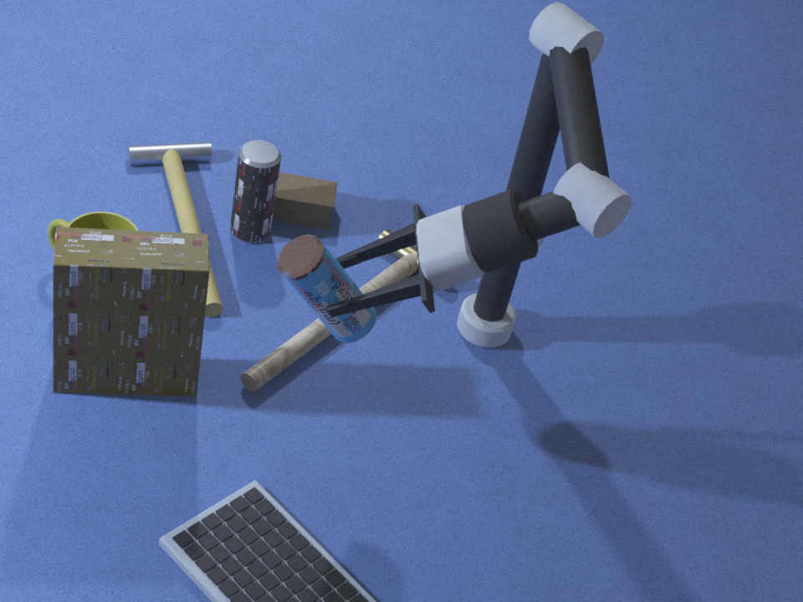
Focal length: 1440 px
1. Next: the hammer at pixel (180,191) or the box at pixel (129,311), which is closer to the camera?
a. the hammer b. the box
b
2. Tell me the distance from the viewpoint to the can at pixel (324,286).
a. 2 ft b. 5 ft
b
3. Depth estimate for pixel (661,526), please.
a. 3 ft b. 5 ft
b
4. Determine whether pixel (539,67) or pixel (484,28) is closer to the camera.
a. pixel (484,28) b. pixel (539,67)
b
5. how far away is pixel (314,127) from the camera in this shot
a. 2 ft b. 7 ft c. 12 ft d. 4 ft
b
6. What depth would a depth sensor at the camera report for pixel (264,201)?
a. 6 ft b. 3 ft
a
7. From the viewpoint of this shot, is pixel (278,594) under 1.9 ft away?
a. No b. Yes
a
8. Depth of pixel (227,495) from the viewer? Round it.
5 ft.
